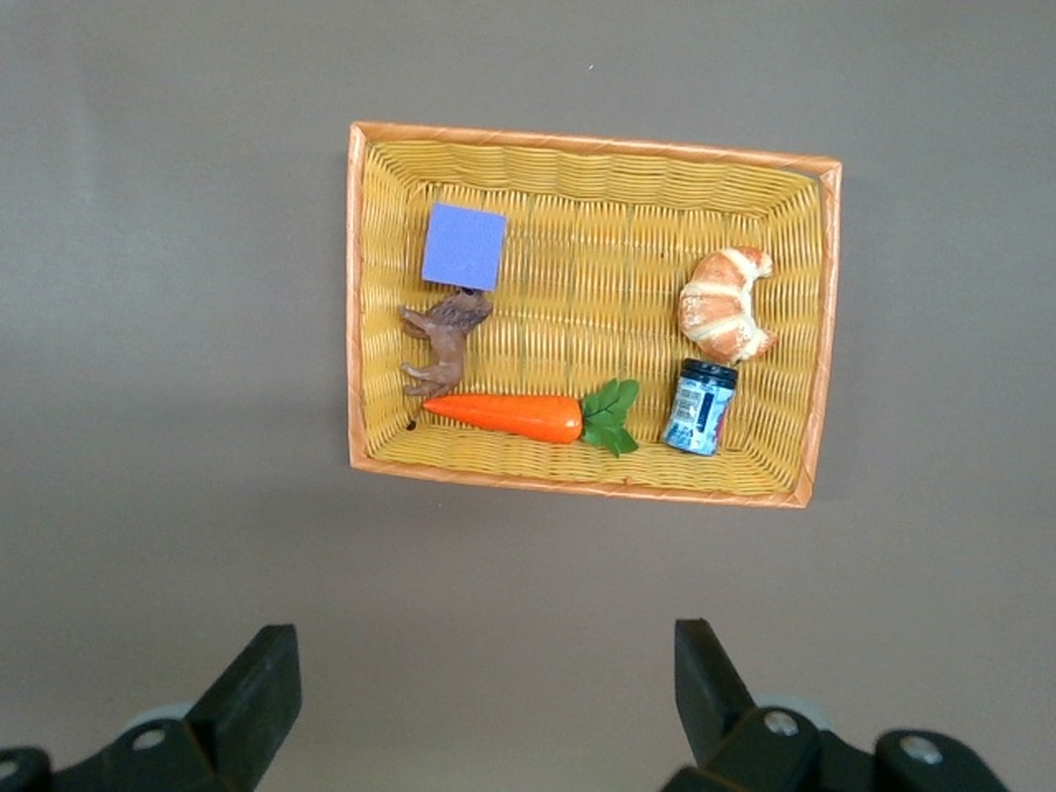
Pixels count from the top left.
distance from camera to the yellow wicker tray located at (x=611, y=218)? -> around 56.5 cm
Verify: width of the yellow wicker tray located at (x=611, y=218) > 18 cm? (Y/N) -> Y
